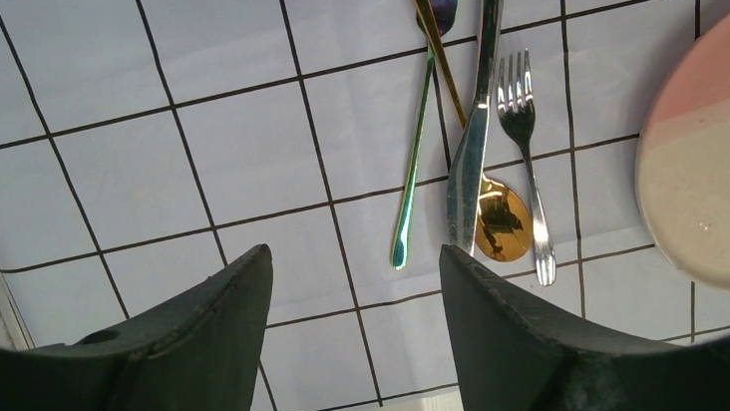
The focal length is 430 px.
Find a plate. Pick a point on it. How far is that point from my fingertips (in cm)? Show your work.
Where the fingertips would meet: at (355, 253), depth ≈ 14.9 cm
Plate: at (723, 161), depth ≈ 28.1 cm
Ahead = object depth - fingertip depth = 28.1 - 14.9 = 13.2 cm
Right of the fingertips ≈ 24.2 cm
Down from the fingertips ≈ -4.5 cm
Straight-line distance = √(ahead² + right² + down²) = √(13.2² + 24.2² + (-4.5)²) = 27.9 cm
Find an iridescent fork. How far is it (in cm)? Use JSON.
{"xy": [416, 161], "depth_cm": 28.0}
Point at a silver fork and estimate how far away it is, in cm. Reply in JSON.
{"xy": [525, 141], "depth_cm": 27.7}
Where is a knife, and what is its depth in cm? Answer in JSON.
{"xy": [474, 131], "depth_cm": 27.2}
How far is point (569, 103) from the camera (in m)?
0.27
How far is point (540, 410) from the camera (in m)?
0.07
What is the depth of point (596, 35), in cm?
26.1
